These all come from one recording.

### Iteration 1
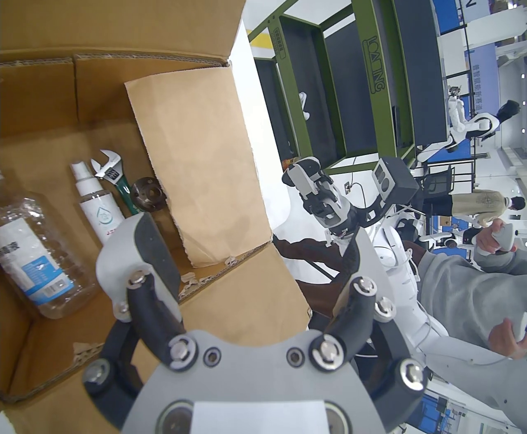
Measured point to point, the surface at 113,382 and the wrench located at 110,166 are 30.2 cm apart.

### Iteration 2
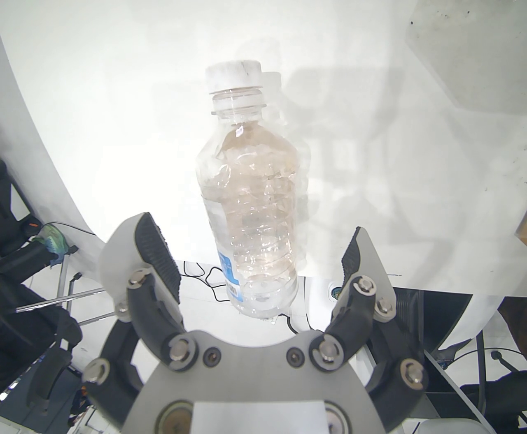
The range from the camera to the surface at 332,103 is 12.7 cm.

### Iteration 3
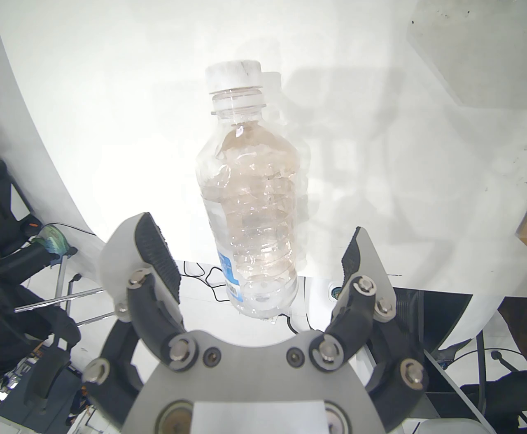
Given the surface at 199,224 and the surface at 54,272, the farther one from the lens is the surface at 54,272.
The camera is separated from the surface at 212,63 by 13.0 cm.
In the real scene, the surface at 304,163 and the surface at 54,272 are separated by 236.0 cm, point to point.
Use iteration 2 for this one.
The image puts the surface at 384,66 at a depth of 11.1 cm.
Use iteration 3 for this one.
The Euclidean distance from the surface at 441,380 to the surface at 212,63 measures 98.0 cm.
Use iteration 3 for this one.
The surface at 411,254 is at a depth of 17.6 cm.
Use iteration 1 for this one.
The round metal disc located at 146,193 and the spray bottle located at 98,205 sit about 6.8 cm from each other.
